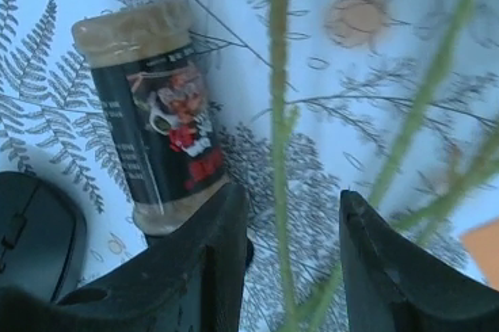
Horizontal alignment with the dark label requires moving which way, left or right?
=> left
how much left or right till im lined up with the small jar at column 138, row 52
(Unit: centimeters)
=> 5 centimetres to the left
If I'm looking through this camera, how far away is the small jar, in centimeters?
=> 17 centimetres
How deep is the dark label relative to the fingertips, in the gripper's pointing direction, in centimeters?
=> 4 centimetres
